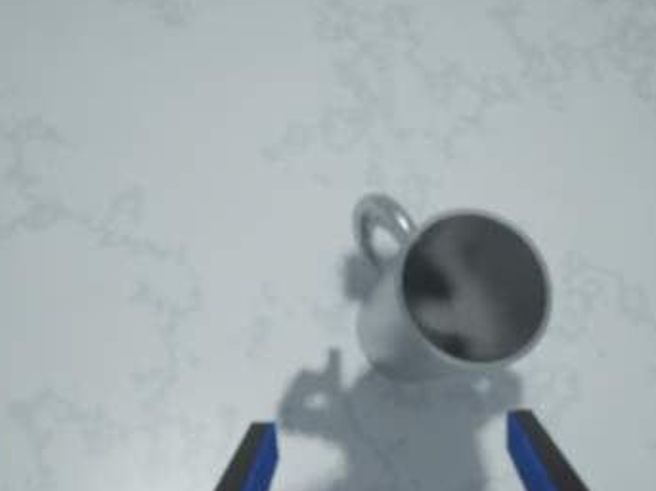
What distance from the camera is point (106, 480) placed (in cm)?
26.3

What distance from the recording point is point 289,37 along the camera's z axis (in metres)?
0.372

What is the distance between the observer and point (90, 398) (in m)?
0.277

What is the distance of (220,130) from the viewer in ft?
1.117

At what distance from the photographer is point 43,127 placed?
33.0 centimetres

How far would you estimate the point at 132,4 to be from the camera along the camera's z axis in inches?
14.47

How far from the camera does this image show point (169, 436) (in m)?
0.273
